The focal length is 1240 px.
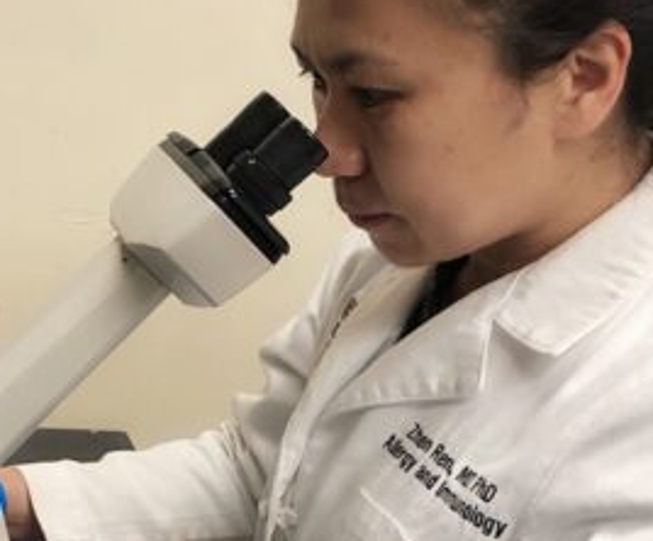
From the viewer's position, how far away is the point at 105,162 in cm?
125

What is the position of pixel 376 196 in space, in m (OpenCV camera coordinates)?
(0.03, -0.05, 0.80)

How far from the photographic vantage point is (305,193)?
4.44 feet

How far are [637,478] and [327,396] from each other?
275 millimetres

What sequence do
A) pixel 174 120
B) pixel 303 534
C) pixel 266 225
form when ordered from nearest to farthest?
1. pixel 266 225
2. pixel 303 534
3. pixel 174 120

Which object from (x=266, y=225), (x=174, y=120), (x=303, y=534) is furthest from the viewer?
(x=174, y=120)

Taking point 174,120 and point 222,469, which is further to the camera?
point 174,120

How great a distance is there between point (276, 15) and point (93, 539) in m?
0.59

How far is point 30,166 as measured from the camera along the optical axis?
122 centimetres

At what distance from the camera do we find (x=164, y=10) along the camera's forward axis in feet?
4.03

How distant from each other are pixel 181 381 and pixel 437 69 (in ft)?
2.34

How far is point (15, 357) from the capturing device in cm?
76

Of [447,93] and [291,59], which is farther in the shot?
[291,59]

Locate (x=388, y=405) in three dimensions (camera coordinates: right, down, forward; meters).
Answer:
(0.04, 0.09, 0.85)

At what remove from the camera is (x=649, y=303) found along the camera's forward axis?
2.57ft

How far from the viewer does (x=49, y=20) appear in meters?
1.19

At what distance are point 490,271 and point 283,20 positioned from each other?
47cm

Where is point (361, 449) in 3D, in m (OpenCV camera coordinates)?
(0.02, 0.12, 0.86)

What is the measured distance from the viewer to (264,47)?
4.18 feet

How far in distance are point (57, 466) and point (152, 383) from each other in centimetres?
40

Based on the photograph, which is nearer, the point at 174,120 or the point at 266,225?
the point at 266,225

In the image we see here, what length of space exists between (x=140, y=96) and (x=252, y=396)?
14.0 inches

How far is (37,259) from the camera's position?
1251 mm
